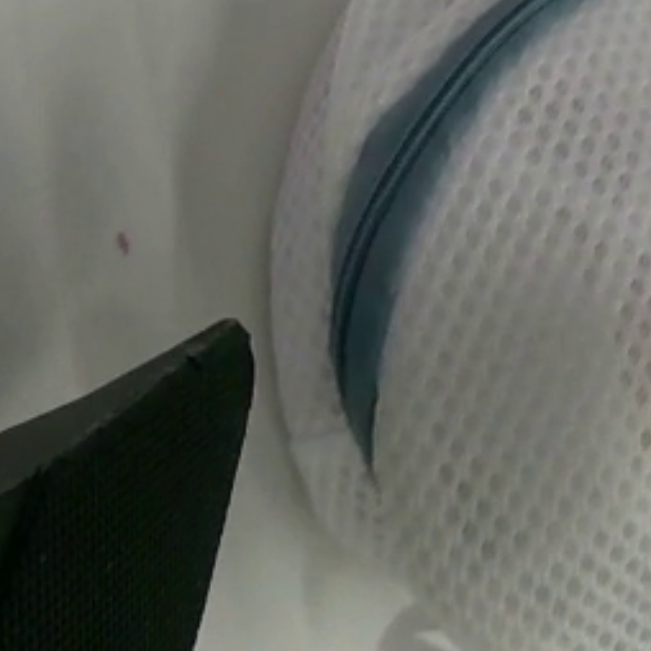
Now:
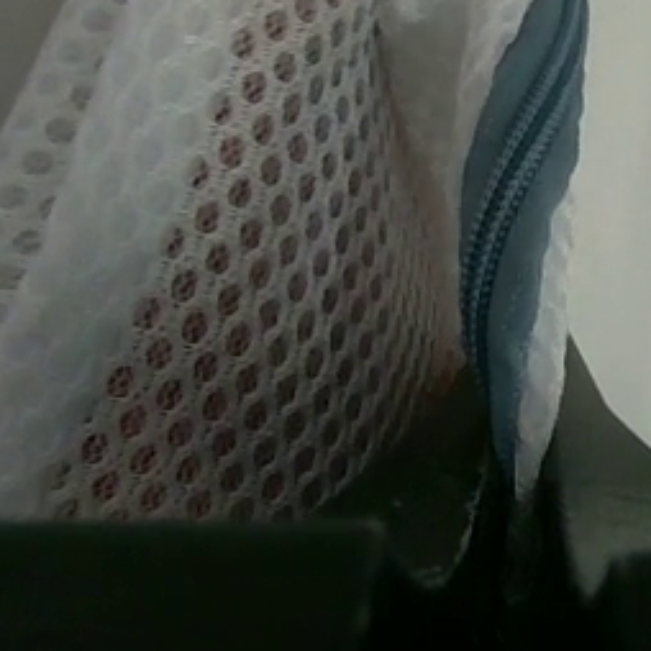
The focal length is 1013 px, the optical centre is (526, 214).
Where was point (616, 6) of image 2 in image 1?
out of view
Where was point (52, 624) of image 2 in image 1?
on the gripper
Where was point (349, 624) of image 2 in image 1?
on the gripper
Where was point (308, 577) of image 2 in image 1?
on the gripper
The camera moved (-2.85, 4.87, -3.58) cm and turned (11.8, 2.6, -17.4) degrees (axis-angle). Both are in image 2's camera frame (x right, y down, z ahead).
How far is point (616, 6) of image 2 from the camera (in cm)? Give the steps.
In image 1: out of view, so can't triangulate
Estimated depth ≈ 38.8 cm
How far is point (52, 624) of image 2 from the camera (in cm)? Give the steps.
In image 1: it moves with the camera, so can't triangulate
Estimated depth ≈ 3.3 cm
